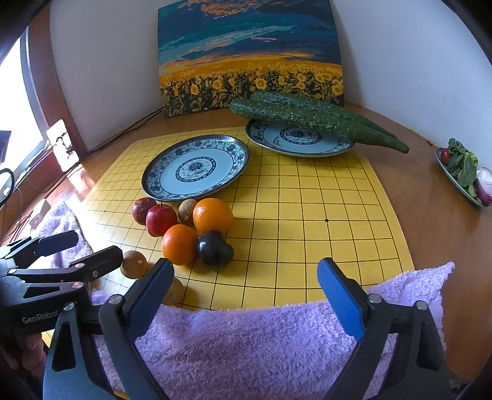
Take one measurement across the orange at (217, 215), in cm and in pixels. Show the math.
Physical size ≈ 3.5 cm
Endpoints: (192, 214), (233, 217)
Apparent size = √((233 − 192)² + (217 − 214)²) = 41 px
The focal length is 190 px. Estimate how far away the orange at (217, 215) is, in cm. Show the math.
Distance from the camera = focal length × physical size / apparent size = 190 × 3.5 / 41 = 16.2 cm
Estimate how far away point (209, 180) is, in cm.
22.2
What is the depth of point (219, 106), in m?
0.435
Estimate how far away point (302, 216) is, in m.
0.178
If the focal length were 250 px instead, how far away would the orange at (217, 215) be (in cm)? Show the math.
Distance from the camera = focal length × physical size / apparent size = 250 × 3.5 / 41 = 21.3 cm
